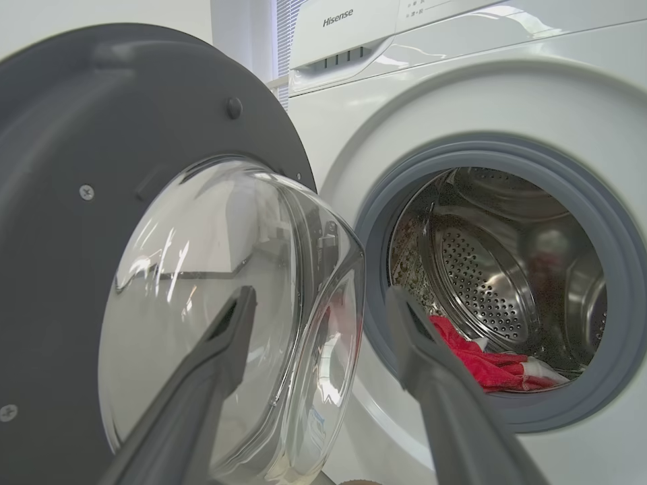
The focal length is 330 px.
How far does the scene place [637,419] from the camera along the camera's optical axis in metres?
0.273

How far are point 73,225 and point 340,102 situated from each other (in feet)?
1.217

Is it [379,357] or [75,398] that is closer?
[75,398]

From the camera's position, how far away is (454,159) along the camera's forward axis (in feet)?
1.198

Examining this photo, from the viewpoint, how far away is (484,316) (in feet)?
2.418

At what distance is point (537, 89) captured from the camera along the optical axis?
0.981ft

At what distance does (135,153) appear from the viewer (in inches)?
7.56

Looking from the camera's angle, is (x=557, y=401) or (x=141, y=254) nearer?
(x=141, y=254)

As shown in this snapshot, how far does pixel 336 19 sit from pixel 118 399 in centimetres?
48.3

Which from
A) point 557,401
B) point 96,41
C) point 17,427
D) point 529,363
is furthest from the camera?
point 529,363

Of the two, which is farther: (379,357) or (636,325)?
(379,357)

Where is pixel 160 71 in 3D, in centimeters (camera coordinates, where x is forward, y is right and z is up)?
(20.9, -10.3, 10.8)

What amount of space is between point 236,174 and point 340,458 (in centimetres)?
56.2

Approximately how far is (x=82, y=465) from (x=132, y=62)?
0.229m

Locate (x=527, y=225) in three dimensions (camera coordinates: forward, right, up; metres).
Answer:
(0.652, 0.391, 0.032)

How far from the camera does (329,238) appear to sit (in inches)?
11.14

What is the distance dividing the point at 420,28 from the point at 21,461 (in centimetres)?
45.9

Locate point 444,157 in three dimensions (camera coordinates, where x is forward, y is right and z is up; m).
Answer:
(0.372, 0.130, 0.092)

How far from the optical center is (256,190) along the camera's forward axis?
23.8cm

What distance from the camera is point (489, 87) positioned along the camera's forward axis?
32.7cm

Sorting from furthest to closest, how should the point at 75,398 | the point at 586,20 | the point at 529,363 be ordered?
the point at 529,363
the point at 586,20
the point at 75,398

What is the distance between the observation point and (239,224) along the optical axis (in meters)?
0.223

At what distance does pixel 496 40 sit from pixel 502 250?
1.581 ft
